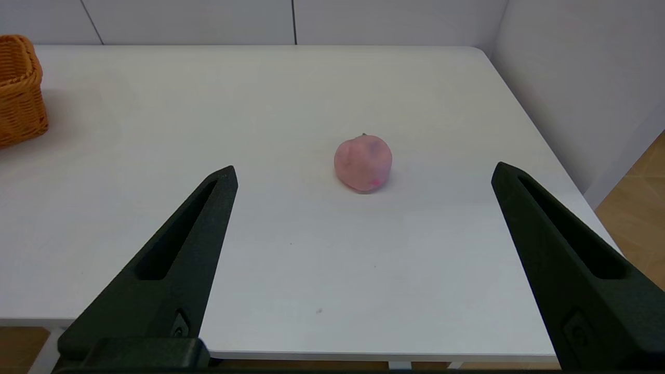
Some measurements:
(1) Compute the depth of the surface at 263,325 in camera coordinates. No need to be exact.
Solution: roughly 11 in
(2) Do you think the surface at 350,358 or the surface at 12,136 is closer to the camera?
Solution: the surface at 350,358
(3) Estimate the camera's range to the surface at 577,160. No need to be exact.
Solution: roughly 17 in
(4) Answer this for the image: the surface at 496,356 closer to the camera than the surface at 207,118? True or false?
Solution: true
(5) quick q: the surface at 477,226 under 20 in from the cam? True or false?
Solution: true
